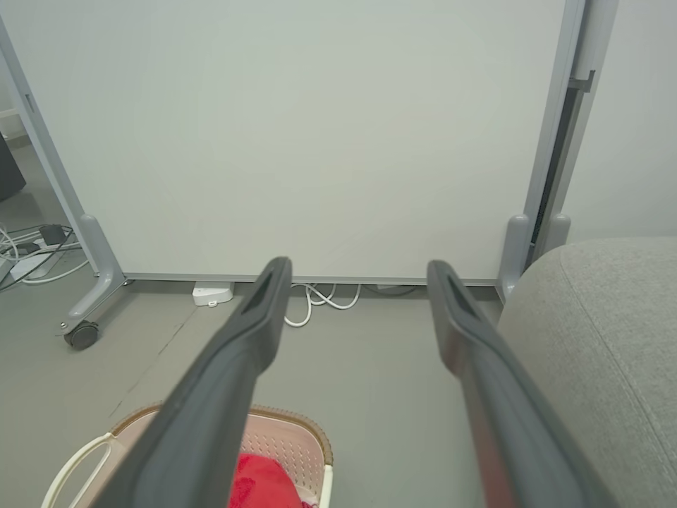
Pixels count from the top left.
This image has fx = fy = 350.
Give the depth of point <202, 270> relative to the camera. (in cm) roughly 86.1 cm
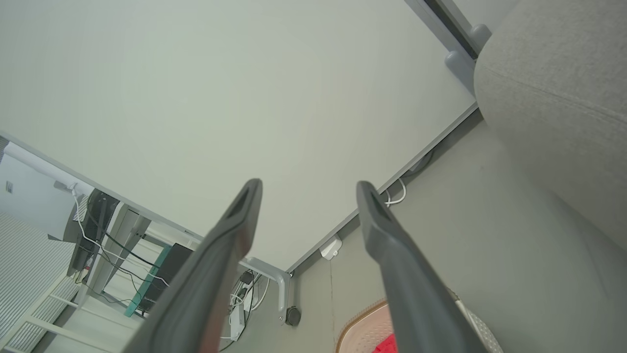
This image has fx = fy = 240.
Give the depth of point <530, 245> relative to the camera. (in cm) roughly 44.6 cm
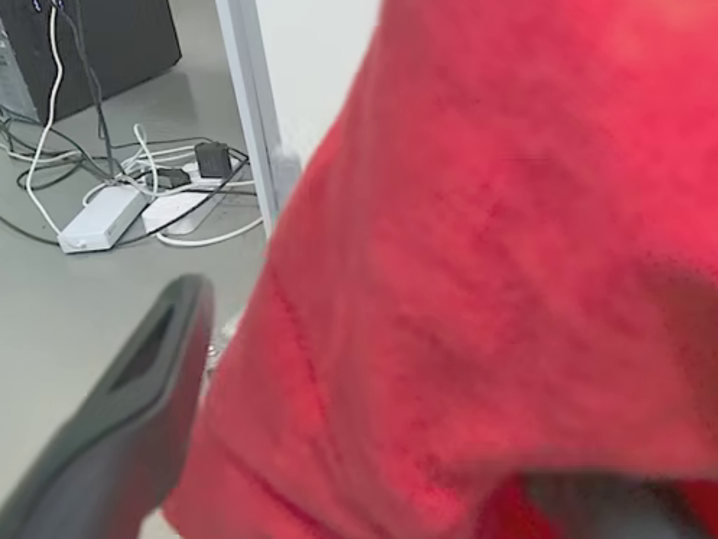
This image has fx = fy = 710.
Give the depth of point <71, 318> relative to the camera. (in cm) roughly 102.3 cm
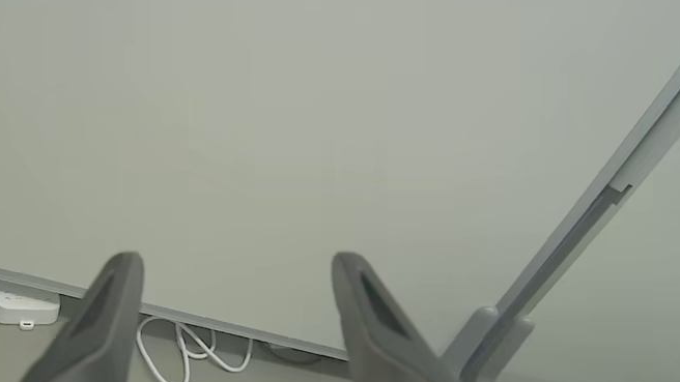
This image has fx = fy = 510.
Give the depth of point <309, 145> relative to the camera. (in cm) roughly 67.4 cm
